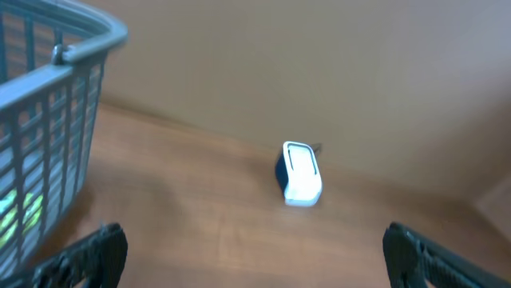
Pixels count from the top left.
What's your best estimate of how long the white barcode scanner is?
15.8 centimetres.
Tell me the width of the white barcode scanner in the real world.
9.9 centimetres.
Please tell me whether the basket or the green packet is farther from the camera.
The basket.
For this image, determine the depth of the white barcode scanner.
59.1 centimetres.
